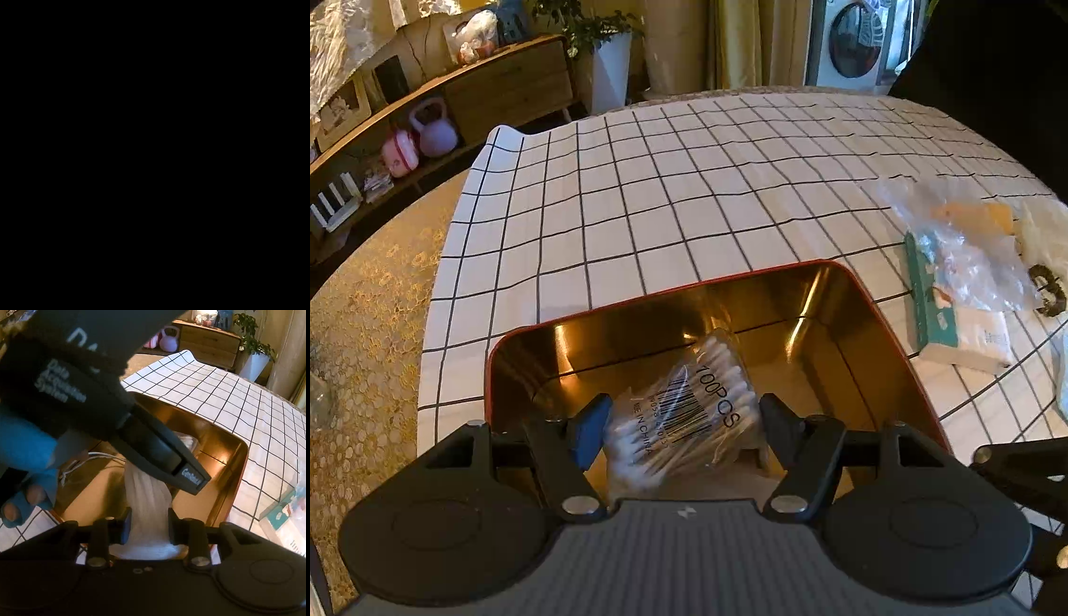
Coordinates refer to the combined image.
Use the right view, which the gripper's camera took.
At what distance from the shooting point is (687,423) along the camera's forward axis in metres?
0.140

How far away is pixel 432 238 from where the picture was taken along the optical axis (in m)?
0.297

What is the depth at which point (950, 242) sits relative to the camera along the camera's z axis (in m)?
0.232

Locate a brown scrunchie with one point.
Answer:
(1049,294)

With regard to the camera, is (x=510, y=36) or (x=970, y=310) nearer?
(x=970, y=310)

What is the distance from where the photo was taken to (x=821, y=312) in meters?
0.193

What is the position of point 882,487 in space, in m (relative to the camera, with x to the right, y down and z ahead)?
(0.041, 0.036, 0.059)

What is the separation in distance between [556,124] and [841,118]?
1374 millimetres

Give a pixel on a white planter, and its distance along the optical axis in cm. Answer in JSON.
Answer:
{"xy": [608, 66], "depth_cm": 123.2}

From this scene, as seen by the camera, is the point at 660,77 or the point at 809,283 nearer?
the point at 809,283

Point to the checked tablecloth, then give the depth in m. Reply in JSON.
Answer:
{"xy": [690, 189], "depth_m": 0.305}

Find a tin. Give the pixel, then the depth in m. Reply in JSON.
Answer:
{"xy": [884, 328], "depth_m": 0.144}

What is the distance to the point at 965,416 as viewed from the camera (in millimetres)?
172

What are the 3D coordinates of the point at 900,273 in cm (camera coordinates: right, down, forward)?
(16.9, -3.4, 24.2)

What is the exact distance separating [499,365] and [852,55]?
6.898 feet

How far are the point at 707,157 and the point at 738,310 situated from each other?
0.221 m

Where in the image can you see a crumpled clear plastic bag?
(969, 251)

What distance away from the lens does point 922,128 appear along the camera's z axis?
415 mm

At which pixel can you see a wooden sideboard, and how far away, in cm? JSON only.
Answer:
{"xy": [509, 86], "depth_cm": 105.3}

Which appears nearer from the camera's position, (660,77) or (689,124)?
(689,124)

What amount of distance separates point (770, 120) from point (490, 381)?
42.0 cm

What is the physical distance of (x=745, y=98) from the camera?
0.435m

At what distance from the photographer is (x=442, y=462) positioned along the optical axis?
0.221 ft
